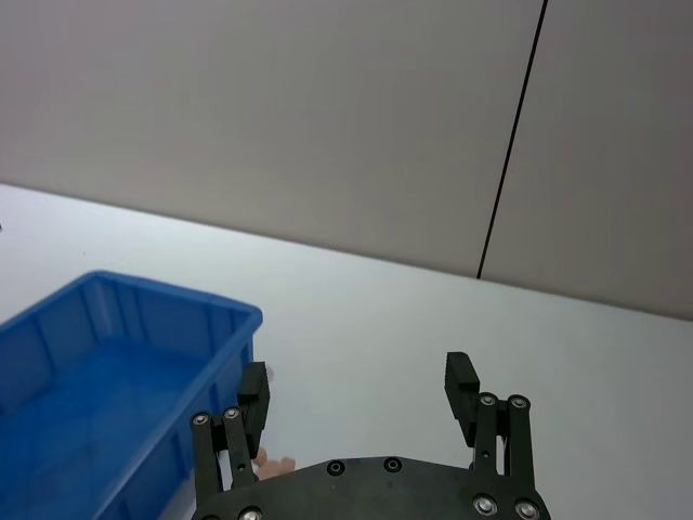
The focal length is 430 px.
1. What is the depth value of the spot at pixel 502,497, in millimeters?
94 millimeters
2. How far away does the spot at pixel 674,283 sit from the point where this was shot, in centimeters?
48.8 centimeters
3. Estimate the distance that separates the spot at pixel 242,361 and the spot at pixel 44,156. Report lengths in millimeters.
609 millimeters
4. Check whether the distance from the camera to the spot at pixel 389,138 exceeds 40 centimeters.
Yes
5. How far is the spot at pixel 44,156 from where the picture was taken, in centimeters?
70.9 centimeters
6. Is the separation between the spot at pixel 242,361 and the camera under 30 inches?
Yes
